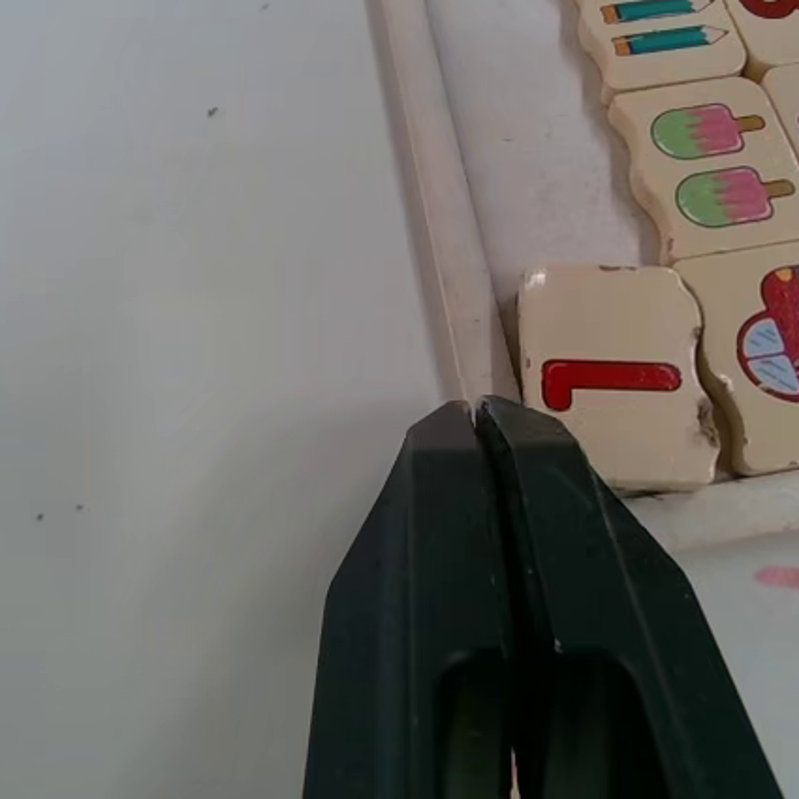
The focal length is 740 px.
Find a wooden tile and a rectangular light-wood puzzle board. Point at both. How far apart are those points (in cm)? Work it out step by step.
Wooden tile: pixel (608, 337), depth: about 11.2 cm
Rectangular light-wood puzzle board: pixel (679, 104), depth: about 13.1 cm
Offset across the image: about 4.5 cm
Depth offset = 13.1 - 11.2 = 1.9 cm
Distance = sqrt(offset across the image^2 + depth offset^2) = sqrt(4.5^2 + 1.9^2) = 4.9 cm
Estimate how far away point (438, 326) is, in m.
0.119
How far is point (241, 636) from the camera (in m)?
0.101
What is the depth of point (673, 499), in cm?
10.5
